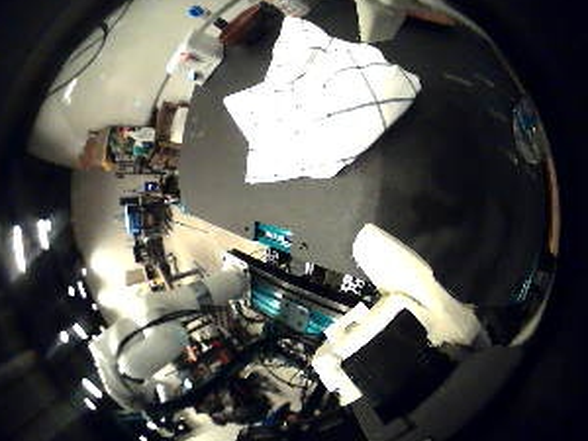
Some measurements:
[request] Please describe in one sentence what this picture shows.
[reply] A wide circular view shows a crumpled piece of fabric with dark lines lying on a dark grey work surface, with pale robotic equipment, cables and a cluttered room around it.
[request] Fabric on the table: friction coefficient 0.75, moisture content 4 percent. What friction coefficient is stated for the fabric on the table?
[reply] The stated friction coefficient of the fabric is 0.75.
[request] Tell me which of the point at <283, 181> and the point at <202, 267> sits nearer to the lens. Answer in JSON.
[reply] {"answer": "point at <283, 181>"}
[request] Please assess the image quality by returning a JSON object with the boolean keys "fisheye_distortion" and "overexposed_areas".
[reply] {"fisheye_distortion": true, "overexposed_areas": true}
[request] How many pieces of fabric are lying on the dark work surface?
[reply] One piece
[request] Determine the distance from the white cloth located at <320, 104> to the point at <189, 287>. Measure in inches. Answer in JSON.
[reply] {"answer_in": 19.0}
